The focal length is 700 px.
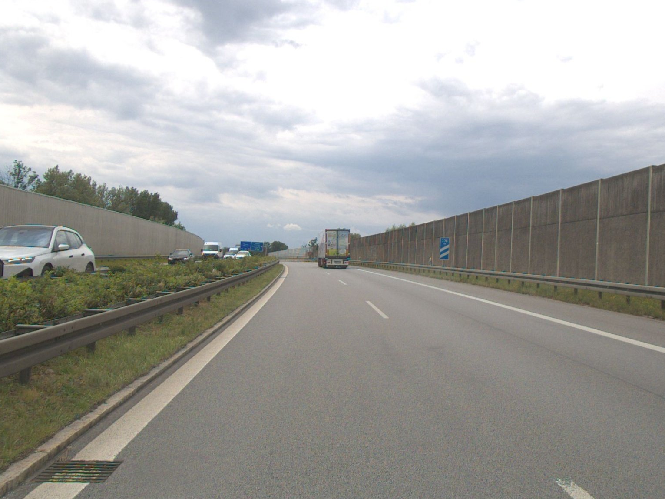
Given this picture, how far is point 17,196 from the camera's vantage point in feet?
136

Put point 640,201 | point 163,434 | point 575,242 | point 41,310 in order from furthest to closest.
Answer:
point 575,242 > point 640,201 > point 41,310 > point 163,434

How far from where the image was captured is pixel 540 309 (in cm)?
1919

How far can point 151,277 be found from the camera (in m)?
14.0

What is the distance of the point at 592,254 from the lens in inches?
1062

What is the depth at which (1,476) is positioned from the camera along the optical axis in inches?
178

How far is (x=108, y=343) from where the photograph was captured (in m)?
9.51

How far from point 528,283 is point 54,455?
2754cm

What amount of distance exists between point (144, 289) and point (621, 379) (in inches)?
308

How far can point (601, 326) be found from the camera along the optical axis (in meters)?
15.1

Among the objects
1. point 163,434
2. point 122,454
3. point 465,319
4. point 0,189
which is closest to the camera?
point 122,454

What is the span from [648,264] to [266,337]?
14.9 m

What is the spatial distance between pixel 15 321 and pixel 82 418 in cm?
165

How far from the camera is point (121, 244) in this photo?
218ft

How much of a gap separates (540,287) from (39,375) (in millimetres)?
22843

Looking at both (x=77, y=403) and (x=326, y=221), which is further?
(x=326, y=221)

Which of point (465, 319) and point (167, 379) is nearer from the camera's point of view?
point (167, 379)

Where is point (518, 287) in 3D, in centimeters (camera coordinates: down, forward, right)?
(151, 2932, 781)

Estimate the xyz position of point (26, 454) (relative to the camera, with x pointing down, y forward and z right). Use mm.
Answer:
(1359, 4908, -2135)

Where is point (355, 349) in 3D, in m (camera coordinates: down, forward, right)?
(1.53, 11.27, 0.36)

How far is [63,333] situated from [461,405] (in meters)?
3.96

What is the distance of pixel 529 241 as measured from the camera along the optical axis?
34.8 m

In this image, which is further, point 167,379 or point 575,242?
point 575,242
